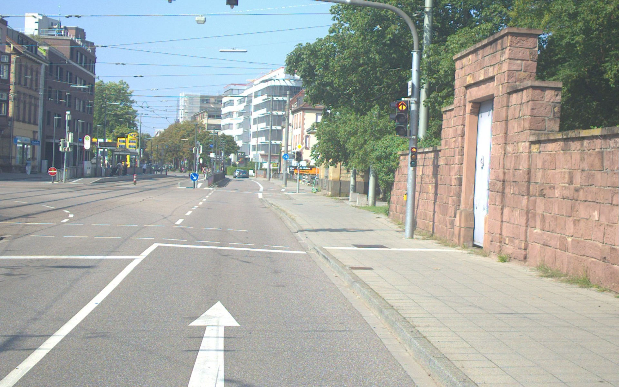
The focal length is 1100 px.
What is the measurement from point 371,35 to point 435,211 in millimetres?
8968

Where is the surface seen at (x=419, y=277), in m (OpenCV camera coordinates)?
(1.49, 1.17, 14.70)

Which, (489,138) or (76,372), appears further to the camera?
(489,138)

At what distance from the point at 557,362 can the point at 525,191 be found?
32.0ft

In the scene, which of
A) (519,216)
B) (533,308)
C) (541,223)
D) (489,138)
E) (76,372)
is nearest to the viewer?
(76,372)

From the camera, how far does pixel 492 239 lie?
19.9 metres

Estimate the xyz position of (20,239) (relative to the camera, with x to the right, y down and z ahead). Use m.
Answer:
(-5.47, 0.94, 21.05)

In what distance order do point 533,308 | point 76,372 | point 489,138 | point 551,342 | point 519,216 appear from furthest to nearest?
point 489,138
point 519,216
point 533,308
point 551,342
point 76,372

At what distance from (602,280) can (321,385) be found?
269 inches

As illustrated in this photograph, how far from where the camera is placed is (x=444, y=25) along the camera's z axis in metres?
36.6

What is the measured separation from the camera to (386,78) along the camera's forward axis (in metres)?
36.9

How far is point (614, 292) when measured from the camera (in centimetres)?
1305

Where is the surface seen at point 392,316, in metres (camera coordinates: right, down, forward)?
(0.85, 1.26, 11.05)

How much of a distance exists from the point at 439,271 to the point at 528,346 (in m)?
6.63

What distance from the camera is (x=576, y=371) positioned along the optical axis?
7977mm

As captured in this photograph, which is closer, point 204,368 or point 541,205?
point 204,368

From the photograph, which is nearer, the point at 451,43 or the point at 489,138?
the point at 489,138

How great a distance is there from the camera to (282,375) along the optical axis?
826 centimetres

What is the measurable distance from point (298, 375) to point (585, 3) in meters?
17.7

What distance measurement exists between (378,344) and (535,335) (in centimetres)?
138

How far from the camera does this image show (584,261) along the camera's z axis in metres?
14.6

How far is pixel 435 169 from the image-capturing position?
2719 centimetres

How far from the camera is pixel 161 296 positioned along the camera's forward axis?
508 inches
